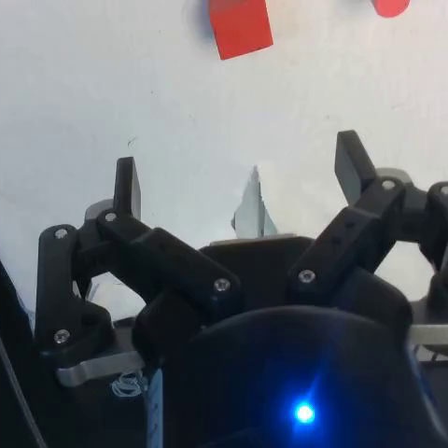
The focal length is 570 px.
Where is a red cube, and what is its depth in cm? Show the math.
Location: (240, 25)
Edge pixels: (213, 30), (269, 19)
Size in pixels = sqrt((269 - 213)^2 + (30 - 19)^2) = 57 px
Actual size ≈ 5.0 cm
Distance from the camera = focal length * actual size / size in pixels = 570 * 5.0 / 57 = 50.0 cm
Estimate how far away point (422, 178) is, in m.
0.706
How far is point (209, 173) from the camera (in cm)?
70.8
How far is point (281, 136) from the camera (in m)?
0.662
